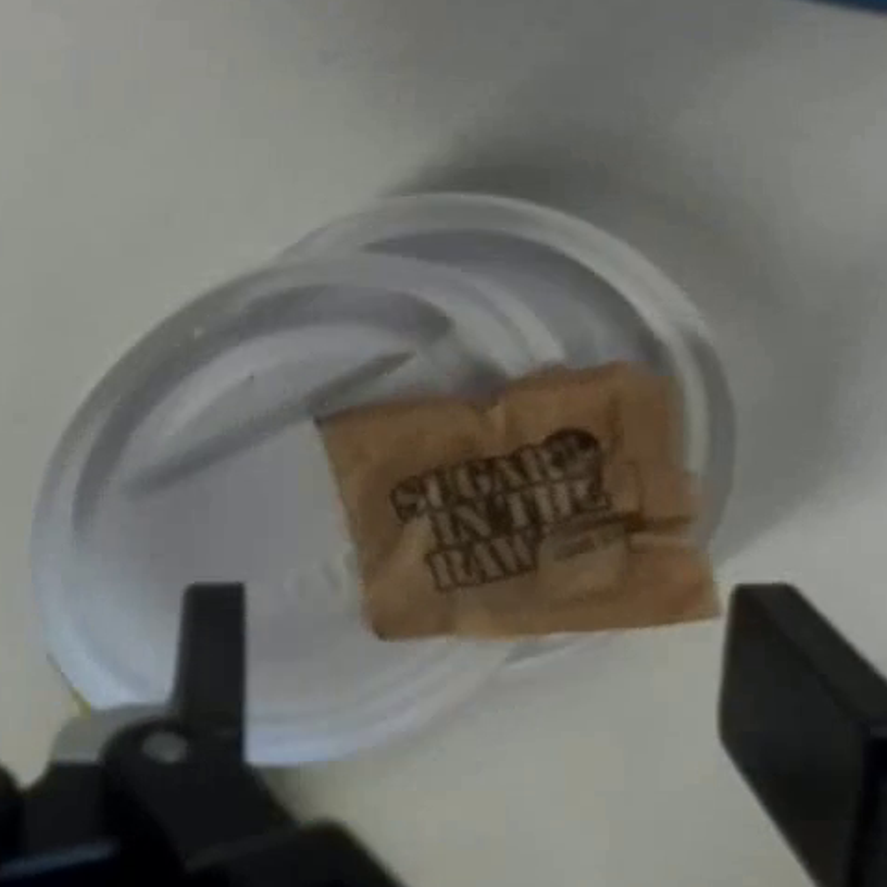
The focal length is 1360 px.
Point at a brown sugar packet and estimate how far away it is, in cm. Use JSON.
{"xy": [526, 504], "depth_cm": 22.3}
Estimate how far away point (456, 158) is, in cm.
22.0
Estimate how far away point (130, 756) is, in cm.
12.0
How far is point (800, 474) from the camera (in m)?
0.241
